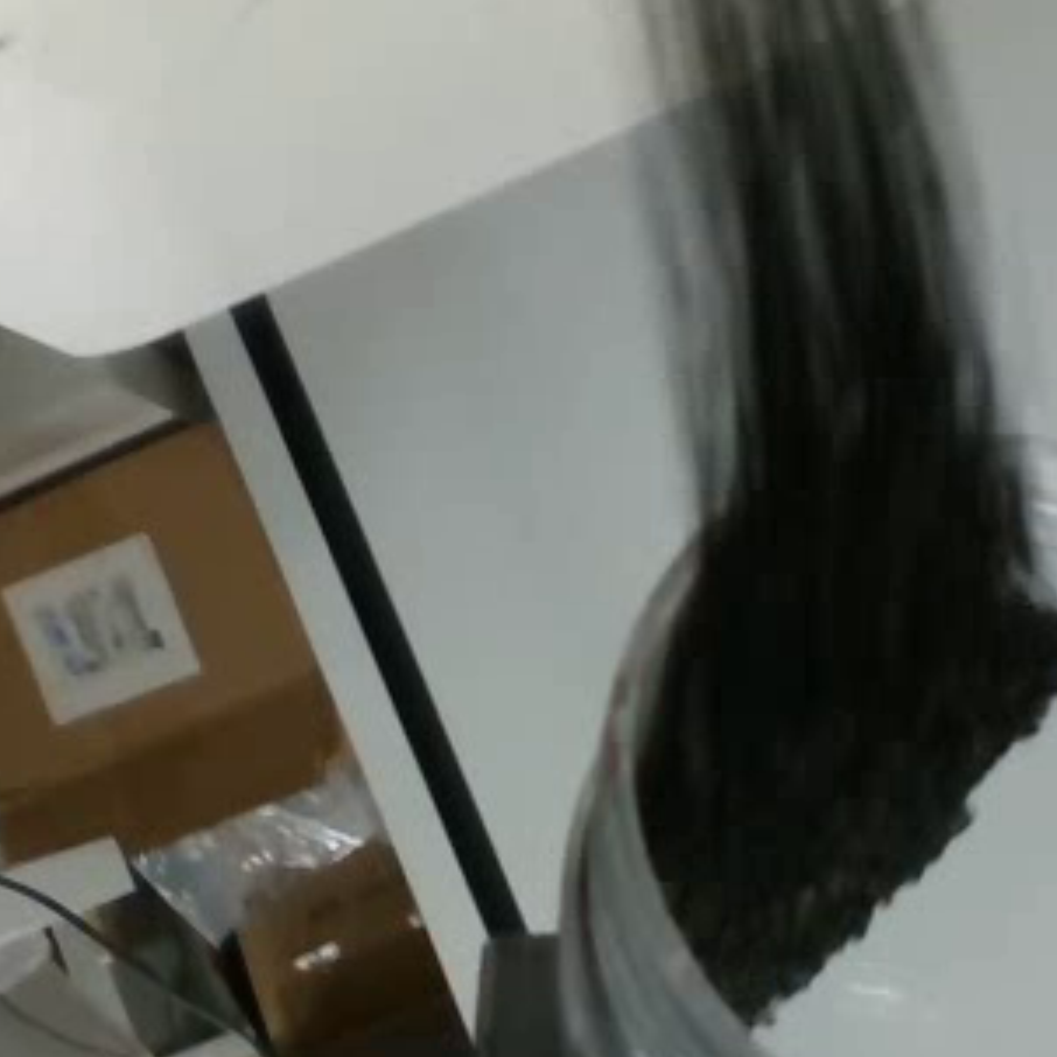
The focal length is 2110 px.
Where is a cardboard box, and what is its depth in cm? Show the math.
Position in the image: (106, 628)
Edge pixels: (50, 493), (191, 832)
Size in the image = sqrt((191 - 50)^2 + (832 - 493)^2) = 367 px
True size: about 22.9 cm
Depth = focal length * true size / size in the image = 2110 * 22.9 / 367 = 131.7 cm
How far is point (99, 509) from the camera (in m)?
1.318
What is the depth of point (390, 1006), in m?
1.886
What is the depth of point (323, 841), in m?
1.417
